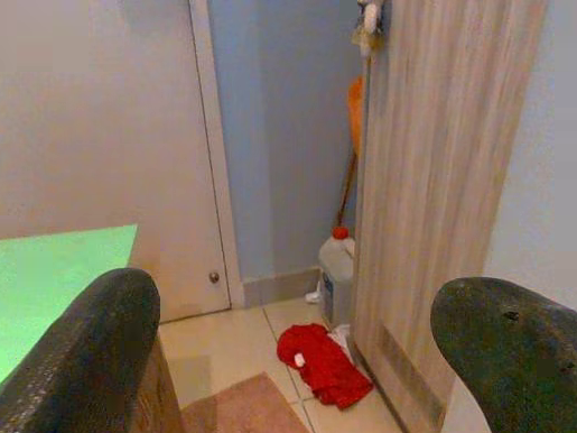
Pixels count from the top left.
> Can u tell how long the red cloth is
(A) 24.8 cm
(B) 15.7 cm
A
> What's the depth of the red cloth in this frame?
(A) 211.9 cm
(B) 309.4 cm
(C) 145.1 cm
(D) 99.3 cm
D
> Width of the red cloth please.
(A) 6.8 cm
(B) 20.0 cm
(C) 11.6 cm
C
